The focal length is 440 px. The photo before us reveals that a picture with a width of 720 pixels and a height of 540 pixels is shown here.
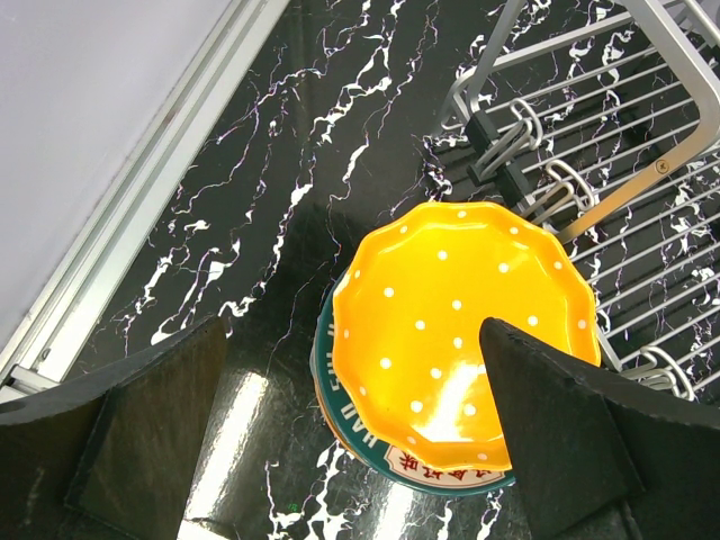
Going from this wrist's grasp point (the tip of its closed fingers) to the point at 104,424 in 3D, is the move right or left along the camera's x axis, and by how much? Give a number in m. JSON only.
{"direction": "left", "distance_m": 0.044}

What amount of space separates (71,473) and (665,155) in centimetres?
28.0

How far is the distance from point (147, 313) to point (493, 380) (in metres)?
0.342

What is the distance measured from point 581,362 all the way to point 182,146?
43.8 cm

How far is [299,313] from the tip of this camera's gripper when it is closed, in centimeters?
25.7

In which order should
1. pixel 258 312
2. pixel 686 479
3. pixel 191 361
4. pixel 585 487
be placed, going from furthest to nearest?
pixel 258 312, pixel 191 361, pixel 585 487, pixel 686 479

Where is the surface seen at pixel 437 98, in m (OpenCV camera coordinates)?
(0.083, -0.193, 0.480)

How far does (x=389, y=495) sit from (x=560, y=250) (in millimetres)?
241

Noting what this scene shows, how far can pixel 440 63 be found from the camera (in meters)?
0.494

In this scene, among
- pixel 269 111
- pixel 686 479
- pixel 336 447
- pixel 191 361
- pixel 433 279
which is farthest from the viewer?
pixel 269 111

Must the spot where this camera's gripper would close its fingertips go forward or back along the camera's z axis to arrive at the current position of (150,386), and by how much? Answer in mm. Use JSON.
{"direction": "back", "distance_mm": 56}

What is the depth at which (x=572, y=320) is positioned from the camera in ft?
1.076

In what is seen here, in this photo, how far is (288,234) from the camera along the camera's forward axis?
42.1cm

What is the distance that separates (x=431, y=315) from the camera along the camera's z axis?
33.1cm

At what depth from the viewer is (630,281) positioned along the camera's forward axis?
0.436 m

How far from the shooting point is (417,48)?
1.632 feet

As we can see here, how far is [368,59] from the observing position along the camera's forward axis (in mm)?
488

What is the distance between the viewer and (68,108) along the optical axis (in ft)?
1.230

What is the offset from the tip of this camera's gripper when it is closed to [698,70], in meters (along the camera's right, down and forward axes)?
(0.159, -0.115, 0.054)

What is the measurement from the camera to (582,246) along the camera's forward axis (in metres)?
0.443

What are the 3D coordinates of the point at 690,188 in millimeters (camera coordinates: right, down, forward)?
(359, -94, 474)

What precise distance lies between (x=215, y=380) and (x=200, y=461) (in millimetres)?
265

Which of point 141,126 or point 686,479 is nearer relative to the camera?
point 686,479

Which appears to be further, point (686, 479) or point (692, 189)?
point (692, 189)

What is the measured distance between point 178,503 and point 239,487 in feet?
0.909

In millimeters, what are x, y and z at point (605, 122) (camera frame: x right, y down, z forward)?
(275, -172, 490)

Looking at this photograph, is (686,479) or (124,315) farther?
(124,315)
